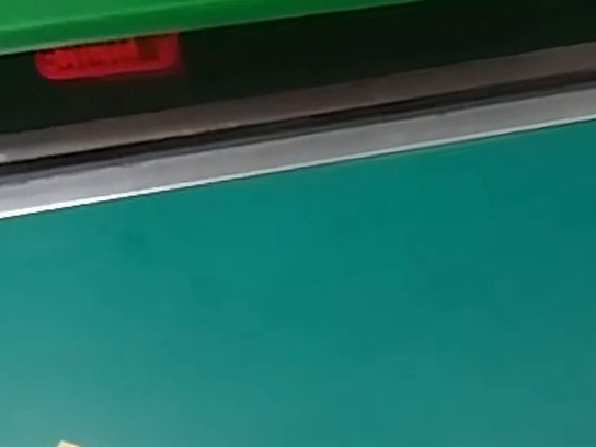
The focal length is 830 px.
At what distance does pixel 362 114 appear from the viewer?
0.38 meters

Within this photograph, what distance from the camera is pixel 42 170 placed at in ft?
1.22

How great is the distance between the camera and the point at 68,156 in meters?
0.38

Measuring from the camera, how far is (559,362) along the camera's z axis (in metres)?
0.44

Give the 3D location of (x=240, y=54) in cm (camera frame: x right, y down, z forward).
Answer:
(-2.8, -8.3, 42.2)

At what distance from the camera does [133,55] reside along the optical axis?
38.3 centimetres

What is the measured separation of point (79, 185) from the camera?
36.7cm

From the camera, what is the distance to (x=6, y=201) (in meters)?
0.36

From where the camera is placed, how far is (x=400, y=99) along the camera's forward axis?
383mm

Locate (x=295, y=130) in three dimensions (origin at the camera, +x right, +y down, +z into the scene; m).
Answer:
(0.000, -0.041, 0.375)

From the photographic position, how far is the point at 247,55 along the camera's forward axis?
0.42m
